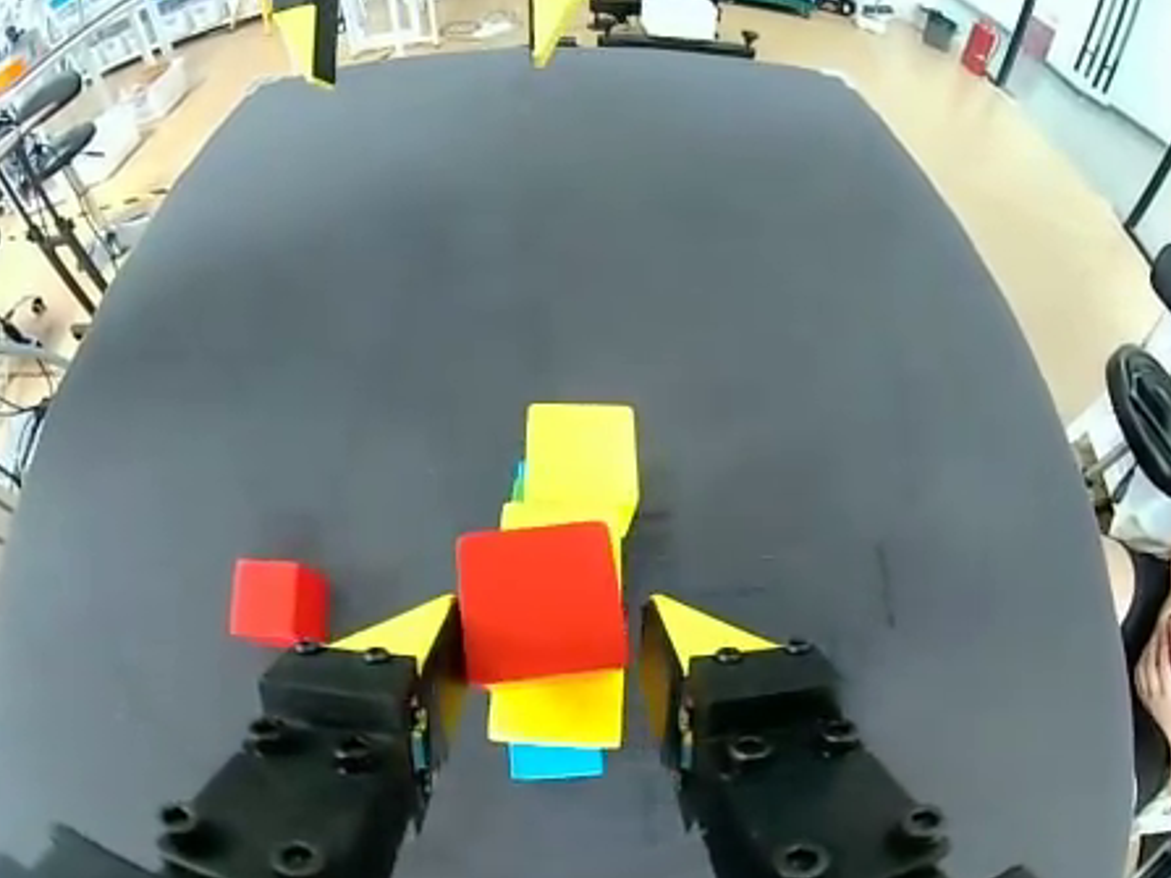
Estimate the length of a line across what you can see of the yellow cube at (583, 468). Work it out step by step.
Real size ~ 3.0 cm
Edges: (524, 465), (636, 472)
Apparent size = sqrt((636 - 524)**2 + (472 - 465)**2) = 112 px
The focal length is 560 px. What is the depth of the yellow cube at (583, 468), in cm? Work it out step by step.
Distance from the camera = focal length * real size / apparent size = 560 * 3.0 / 112 = 15.0 cm
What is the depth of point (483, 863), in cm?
15.1
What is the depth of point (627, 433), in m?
0.151
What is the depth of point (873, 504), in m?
0.231
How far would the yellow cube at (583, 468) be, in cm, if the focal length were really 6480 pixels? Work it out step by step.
Distance from the camera = focal length * real size / apparent size = 6480 * 3.0 / 112 = 173.6 cm
